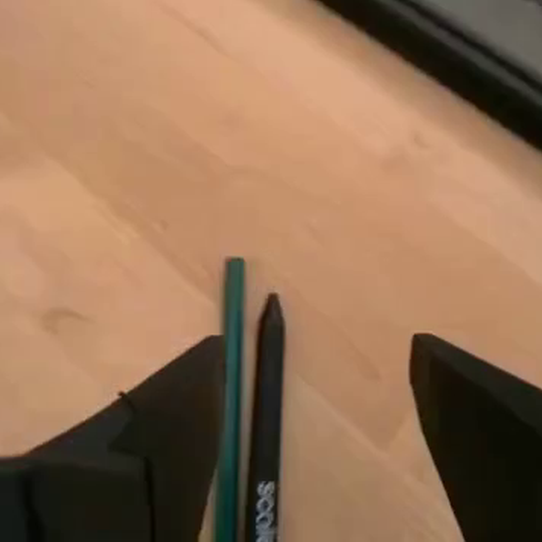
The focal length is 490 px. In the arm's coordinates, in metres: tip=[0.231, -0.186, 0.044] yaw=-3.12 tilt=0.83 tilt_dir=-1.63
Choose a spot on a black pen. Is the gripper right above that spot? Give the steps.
Black pen: pixel (265, 420)
Where the gripper would land: (286, 406)
Gap right in the picture ≈ -0.006 m
Gap up in the picture ≈ -0.005 m
Picture right, in the arm's axes = (cos(yaw), sin(yaw)) = (cos(-3.12), sin(-3.12)) = (-1.000, -0.022)
Picture up, in the arm's axes = (-sin(yaw), cos(yaw)) = (0.022, -1.000)
Move = gap right × picture right + gap up × picture up = -0.006 × (-1.000, -0.022) + (-0.005) × (0.022, -1.000) = (0.006, 0.005) m
New position = tip + move = (0.231, -0.186) + (0.006, 0.005) = (0.237, -0.181) m
Length of the move = √(0.006² + 0.005²) = 0.008 m
Lined up (within 0.02 m)? 0.008 < 0.02, so yes
